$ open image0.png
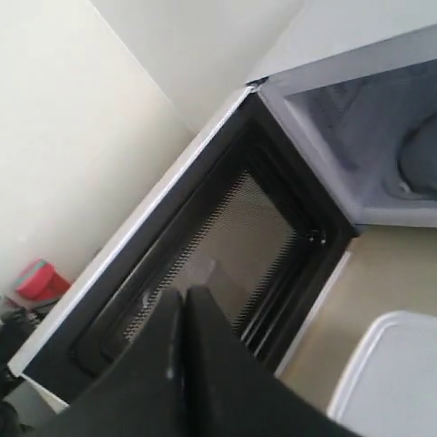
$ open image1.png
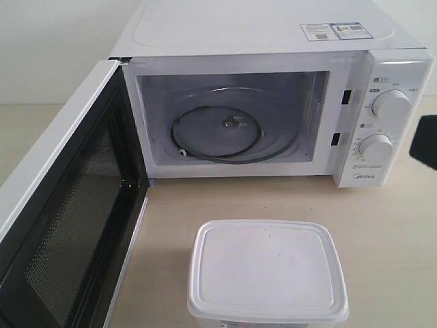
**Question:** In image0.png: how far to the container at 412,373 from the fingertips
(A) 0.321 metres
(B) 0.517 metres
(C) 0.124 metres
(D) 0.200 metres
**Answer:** A

